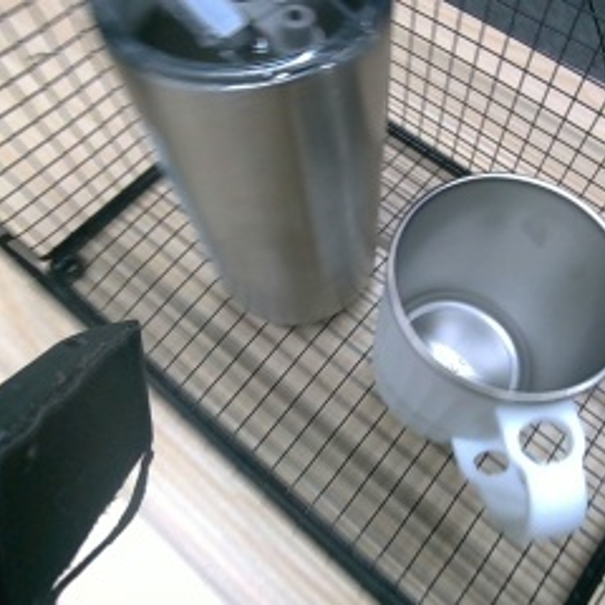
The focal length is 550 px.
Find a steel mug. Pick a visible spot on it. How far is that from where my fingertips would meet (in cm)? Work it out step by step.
Where the fingertips would meet: pixel (400, 334), depth ≈ 11.2 cm
Steel mug: pixel (505, 313), depth ≈ 27.8 cm
Forward = object depth - fingertip depth = 27.8 - 11.2 = 16.6 cm
Right of the fingertips ≈ 6.6 cm
Down from the fingertips ≈ -0.1 cm
Straight-line distance = sqrt(forward^2 + right^2 + down^2) = sqrt(16.6^2 + 6.6^2 + (-0.1)^2) = 17.9 cm
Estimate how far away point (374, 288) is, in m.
0.302
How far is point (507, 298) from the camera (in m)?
0.270
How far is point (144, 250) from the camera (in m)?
0.315
